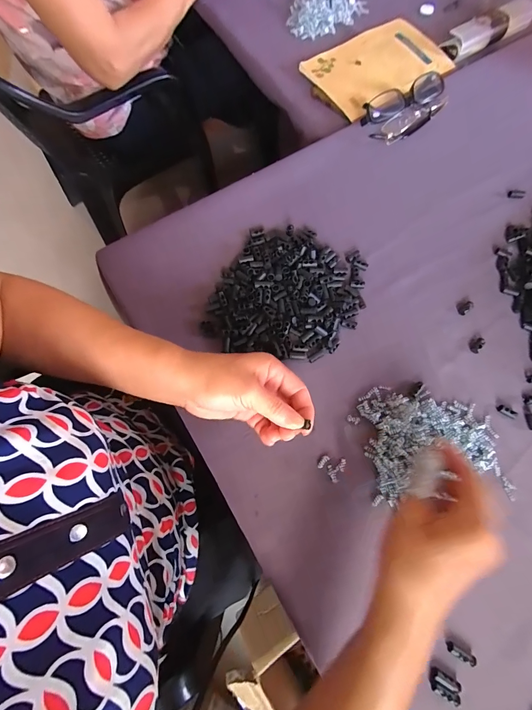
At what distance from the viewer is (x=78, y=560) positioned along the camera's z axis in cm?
21.8

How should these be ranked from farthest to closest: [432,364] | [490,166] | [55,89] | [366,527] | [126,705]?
[55,89] > [490,166] > [432,364] > [366,527] > [126,705]

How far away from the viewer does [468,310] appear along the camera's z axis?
39.8 centimetres

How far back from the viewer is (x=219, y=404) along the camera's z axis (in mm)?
284

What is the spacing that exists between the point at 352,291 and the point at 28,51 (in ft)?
2.11

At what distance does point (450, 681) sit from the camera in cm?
31.1

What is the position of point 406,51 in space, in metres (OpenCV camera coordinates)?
(0.226, -0.489, 0.525)

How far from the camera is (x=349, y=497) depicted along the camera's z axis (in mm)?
350

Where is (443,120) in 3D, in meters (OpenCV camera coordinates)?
(0.257, -0.339, 0.475)

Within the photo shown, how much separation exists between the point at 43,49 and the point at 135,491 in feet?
2.22

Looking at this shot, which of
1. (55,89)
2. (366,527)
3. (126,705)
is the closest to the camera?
(126,705)

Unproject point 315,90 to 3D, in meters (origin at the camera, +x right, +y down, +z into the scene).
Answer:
(0.075, -0.405, 0.499)

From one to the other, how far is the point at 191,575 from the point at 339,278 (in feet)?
1.32

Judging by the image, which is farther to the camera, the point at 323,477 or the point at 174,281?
the point at 174,281

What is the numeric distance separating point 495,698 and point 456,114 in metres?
0.69

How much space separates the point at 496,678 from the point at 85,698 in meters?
0.36

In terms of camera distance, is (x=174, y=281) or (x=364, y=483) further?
(x=174, y=281)

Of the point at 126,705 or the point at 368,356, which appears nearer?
the point at 126,705

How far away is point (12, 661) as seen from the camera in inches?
6.79

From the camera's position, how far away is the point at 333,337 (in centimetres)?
38.8

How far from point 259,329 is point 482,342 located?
261mm

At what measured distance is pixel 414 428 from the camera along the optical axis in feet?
1.18

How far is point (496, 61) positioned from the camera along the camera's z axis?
53.2 cm
